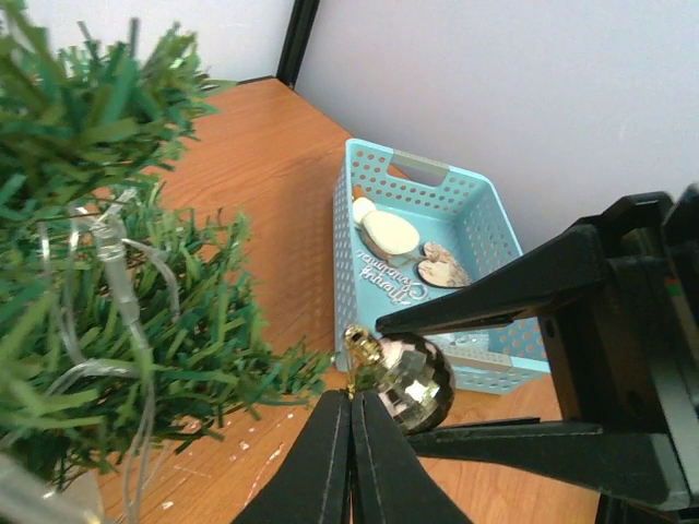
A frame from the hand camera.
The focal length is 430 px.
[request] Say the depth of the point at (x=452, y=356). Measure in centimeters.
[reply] That's 35.5 cm.
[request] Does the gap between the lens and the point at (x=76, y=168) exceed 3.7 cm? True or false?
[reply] True
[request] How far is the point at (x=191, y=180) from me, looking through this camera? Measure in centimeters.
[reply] It's about 50.5 cm away.
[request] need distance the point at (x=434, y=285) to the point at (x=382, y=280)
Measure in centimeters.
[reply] It comes to 6.9 cm.
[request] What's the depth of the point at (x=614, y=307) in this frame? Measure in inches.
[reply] It's 5.3 in away.
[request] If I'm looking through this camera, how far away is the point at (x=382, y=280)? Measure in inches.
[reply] Close to 19.7 in.
